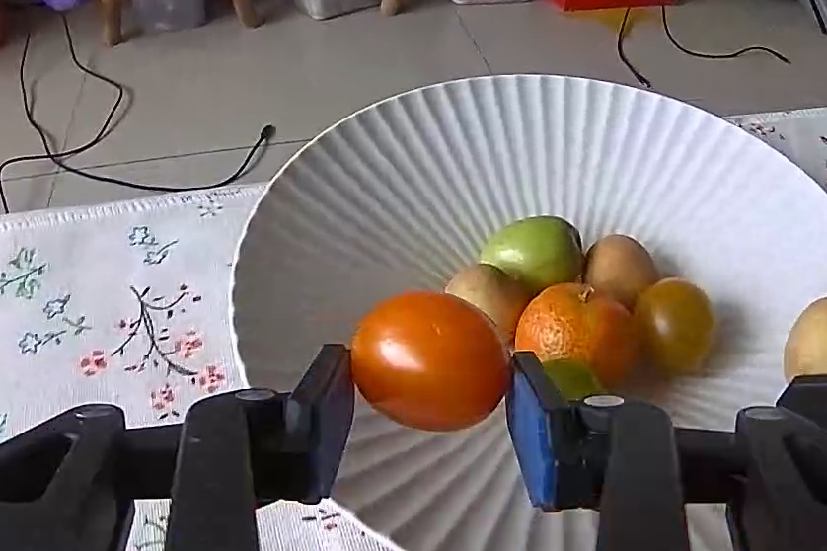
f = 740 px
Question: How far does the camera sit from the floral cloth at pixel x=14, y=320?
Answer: Around 0.241 metres.

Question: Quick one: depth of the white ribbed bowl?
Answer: Around 0.260 metres.

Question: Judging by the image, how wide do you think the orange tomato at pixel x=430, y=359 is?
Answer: Around 0.032 metres.

